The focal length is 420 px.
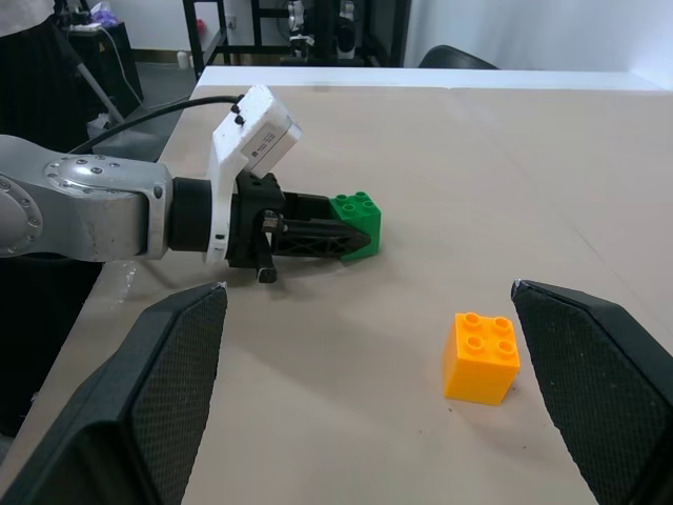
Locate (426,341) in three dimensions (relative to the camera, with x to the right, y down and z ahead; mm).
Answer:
(58, 55, 252)

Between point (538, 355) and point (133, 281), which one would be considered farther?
point (133, 281)

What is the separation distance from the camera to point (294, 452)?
0.639 ft

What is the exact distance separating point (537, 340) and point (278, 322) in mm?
189

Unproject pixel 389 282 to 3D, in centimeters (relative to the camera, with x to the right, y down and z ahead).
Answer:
(4.2, 2.2, 29.3)

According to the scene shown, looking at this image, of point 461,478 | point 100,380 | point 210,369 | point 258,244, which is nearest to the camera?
point 100,380

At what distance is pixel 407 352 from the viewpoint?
0.245 meters

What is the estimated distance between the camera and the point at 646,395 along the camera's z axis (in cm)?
6.1

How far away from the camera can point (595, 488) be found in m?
0.071

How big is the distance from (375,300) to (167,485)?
0.726ft

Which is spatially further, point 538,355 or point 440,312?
point 440,312

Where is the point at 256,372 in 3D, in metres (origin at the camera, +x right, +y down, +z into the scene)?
(-0.041, 0.068, 0.231)

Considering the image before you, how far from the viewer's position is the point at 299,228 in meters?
0.265

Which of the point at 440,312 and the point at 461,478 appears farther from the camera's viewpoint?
the point at 440,312

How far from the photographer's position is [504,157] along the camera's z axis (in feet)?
1.529

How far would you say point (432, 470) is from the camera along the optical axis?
19.2 cm

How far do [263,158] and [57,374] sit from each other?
16.6cm

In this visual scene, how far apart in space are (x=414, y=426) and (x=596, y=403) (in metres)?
0.152

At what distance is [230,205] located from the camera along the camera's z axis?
0.242m

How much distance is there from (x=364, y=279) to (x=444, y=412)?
108mm

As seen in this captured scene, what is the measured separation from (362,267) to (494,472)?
154 millimetres

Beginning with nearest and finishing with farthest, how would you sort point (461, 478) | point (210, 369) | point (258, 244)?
point (210, 369), point (461, 478), point (258, 244)

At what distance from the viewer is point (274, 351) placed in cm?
24.2
